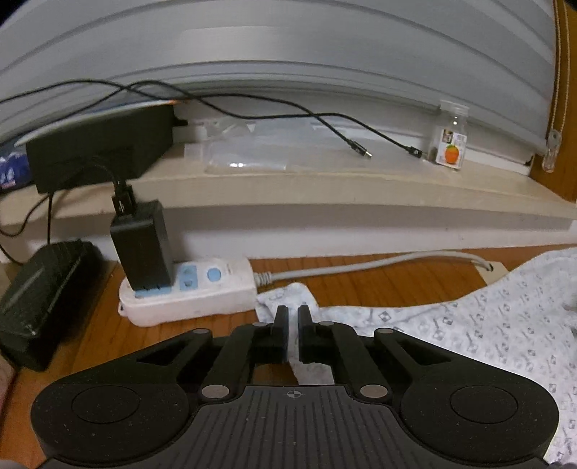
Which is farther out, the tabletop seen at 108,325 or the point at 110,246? My answer is the point at 110,246.
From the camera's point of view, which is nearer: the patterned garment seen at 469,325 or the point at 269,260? The closer one is the patterned garment seen at 469,325.
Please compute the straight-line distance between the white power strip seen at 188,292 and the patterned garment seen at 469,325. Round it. approx 26 centimetres
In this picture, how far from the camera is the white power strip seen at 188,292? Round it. The depth is 21 centimetres.
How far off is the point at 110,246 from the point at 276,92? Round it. Approximately 25 centimetres.
